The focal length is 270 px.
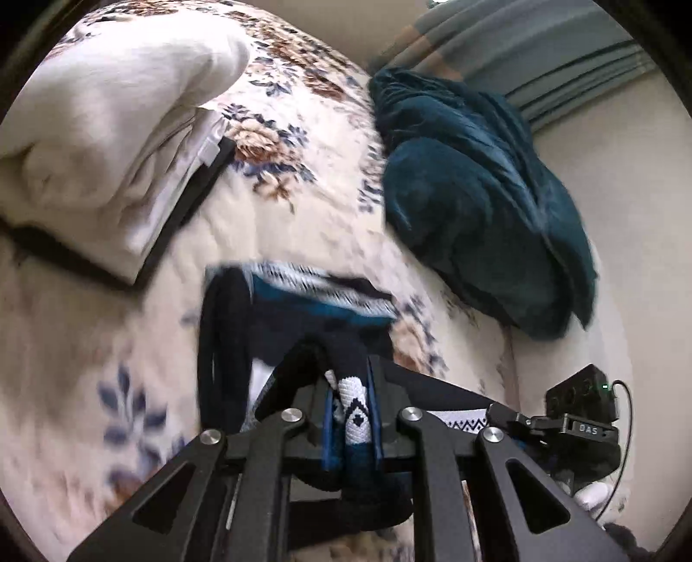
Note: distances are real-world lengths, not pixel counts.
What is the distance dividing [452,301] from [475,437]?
0.503 meters

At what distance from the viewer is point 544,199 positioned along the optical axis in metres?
0.483

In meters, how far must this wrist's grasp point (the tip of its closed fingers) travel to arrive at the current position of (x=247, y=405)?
0.108

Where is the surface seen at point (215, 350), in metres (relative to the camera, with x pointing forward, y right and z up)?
(0.200, -0.113, -0.049)

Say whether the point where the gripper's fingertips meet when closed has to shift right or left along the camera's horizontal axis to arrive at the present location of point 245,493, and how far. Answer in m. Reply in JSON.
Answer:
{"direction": "left", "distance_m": 0.024}

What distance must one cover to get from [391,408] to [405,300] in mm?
345

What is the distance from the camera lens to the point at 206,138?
0.200 meters

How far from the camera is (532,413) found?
2.351 feet

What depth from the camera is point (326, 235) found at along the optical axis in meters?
0.350

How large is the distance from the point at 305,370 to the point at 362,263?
27.7 centimetres

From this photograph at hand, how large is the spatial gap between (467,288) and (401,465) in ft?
1.807

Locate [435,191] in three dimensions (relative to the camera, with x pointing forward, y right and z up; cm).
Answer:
(42.0, 15.6, 17.9)

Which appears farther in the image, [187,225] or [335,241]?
[335,241]

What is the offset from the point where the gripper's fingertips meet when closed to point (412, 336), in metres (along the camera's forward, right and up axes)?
(0.273, 0.104, -0.034)

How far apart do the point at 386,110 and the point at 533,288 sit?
572 millimetres

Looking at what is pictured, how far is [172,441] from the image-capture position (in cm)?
15.0

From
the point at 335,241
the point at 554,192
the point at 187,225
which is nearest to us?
the point at 187,225

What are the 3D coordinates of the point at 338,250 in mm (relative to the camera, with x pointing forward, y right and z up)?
(356, -12, 59)

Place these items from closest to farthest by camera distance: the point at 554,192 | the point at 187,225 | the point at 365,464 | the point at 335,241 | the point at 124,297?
the point at 365,464 → the point at 124,297 → the point at 187,225 → the point at 335,241 → the point at 554,192

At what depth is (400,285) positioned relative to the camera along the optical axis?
0.423m

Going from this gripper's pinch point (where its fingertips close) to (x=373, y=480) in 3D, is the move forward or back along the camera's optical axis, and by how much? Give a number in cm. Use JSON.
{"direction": "back", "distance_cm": 5.7}

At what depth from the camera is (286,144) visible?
35.2cm

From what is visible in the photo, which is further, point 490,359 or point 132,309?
point 490,359

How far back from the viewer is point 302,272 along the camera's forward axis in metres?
0.281

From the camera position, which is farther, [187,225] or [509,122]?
[509,122]

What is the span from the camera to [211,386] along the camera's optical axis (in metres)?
0.186

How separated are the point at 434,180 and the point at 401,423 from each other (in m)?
0.447
